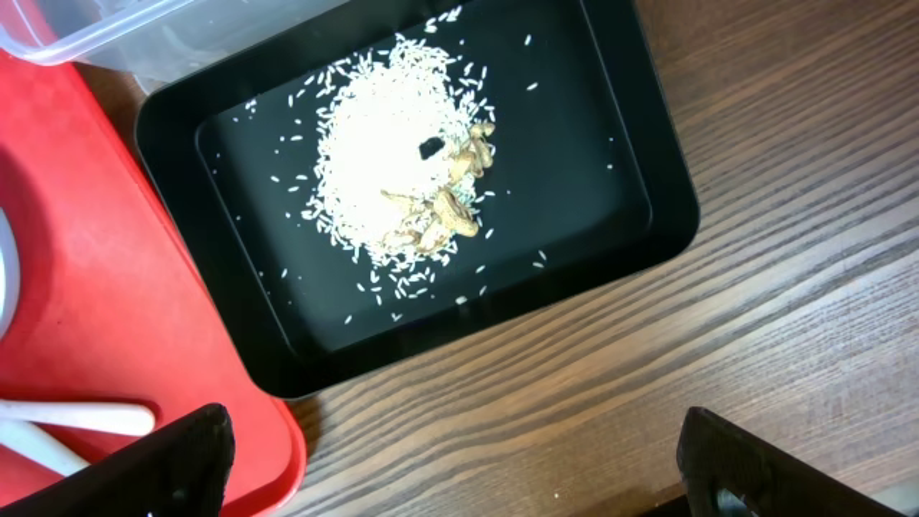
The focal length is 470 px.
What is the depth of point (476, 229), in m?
0.282
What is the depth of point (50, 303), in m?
0.306
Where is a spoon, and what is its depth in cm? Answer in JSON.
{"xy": [109, 417], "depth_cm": 31.0}
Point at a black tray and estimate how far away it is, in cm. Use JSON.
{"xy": [608, 217], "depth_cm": 28.5}
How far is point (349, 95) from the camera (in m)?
0.278
